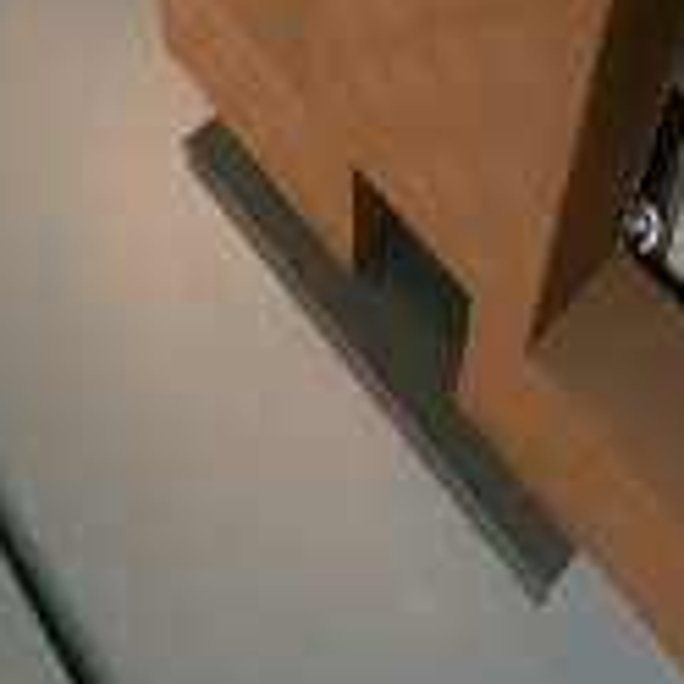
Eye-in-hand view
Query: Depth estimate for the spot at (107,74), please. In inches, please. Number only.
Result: 11.3
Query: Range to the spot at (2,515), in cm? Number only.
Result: 33.3
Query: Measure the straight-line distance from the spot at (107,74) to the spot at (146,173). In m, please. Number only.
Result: 0.030
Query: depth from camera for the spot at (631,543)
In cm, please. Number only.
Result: 15.8
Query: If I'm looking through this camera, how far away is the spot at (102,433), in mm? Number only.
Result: 300
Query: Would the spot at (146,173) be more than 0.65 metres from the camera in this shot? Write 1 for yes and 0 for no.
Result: 0
